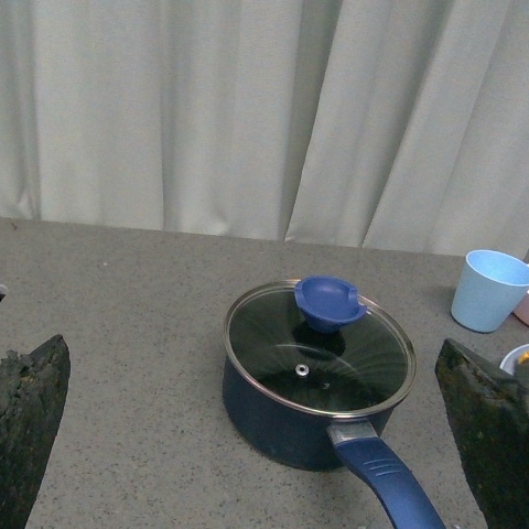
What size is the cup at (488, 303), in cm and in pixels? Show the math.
Physical size: about 10.4 cm
Opposite edges: (479, 331), (505, 254)
Size in the image = sqrt((505 - 479)^2 + (331 - 254)^2) = 81 px
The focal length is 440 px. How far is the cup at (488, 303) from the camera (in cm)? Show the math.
Depth = focal length * physical size / size in the image = 440 * 10.4 / 81 = 56.5 cm
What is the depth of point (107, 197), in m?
0.689
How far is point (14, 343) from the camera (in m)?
0.487
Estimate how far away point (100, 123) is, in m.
0.622
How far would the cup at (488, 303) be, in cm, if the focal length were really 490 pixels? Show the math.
Depth = focal length * physical size / size in the image = 490 * 10.4 / 81 = 62.9 cm
